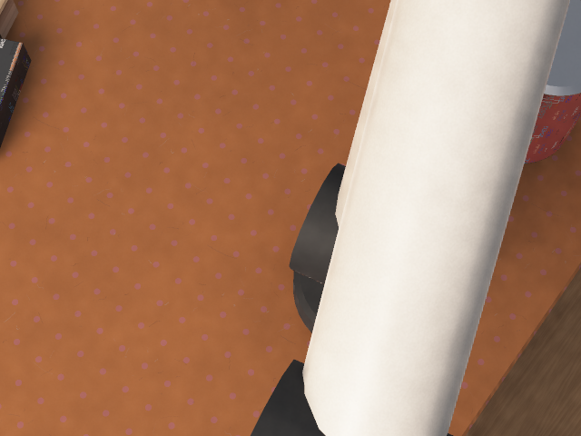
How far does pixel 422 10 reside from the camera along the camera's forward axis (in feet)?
0.98

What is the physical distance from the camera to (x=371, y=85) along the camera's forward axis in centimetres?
45.5

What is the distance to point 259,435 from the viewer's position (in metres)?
0.32

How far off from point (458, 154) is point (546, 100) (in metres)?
0.33

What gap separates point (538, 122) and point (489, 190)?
1.153 ft

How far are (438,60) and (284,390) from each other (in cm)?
11.8

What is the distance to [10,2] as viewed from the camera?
2.362 ft

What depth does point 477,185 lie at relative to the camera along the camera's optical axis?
300 mm

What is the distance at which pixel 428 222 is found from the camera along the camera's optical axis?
0.985 feet

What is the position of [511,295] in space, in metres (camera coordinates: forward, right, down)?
(0.666, 0.149, 0.052)

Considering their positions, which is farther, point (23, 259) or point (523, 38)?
point (23, 259)

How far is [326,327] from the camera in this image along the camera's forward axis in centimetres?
32.1

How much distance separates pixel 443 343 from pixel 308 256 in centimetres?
24.9

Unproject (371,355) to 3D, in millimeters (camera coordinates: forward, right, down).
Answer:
(308, 25, 43)

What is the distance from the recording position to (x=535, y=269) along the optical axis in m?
0.67

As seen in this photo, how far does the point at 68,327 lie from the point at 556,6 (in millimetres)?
445

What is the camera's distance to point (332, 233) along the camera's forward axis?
1.793 ft

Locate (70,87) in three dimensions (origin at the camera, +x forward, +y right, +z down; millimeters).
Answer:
(718, -160, -94)

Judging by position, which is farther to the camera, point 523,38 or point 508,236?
point 508,236

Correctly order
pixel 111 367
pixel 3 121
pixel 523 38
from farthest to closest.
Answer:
pixel 3 121 > pixel 111 367 > pixel 523 38

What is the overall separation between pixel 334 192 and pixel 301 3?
0.24 meters

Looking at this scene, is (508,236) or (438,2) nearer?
(438,2)

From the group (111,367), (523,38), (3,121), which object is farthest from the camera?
(3,121)
